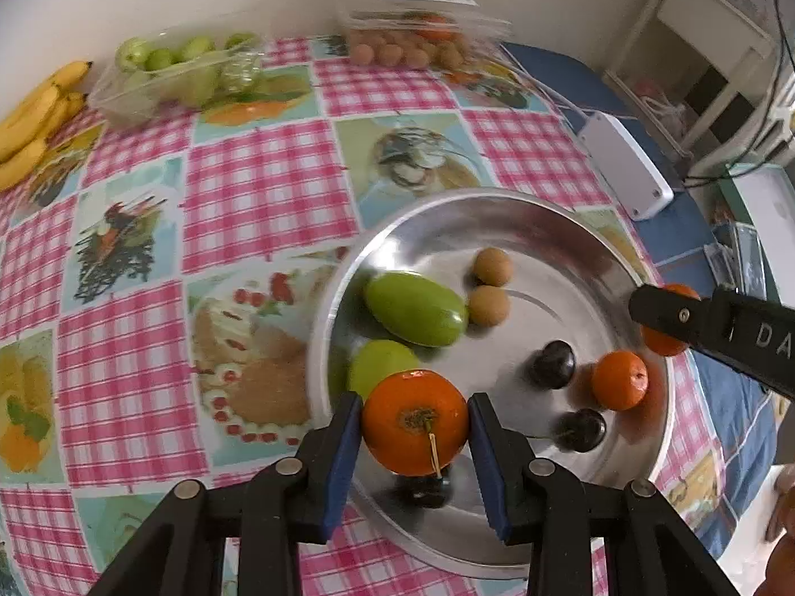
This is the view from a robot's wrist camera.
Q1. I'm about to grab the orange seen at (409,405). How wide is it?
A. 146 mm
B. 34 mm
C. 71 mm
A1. B

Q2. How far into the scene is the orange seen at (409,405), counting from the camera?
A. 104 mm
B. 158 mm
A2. A

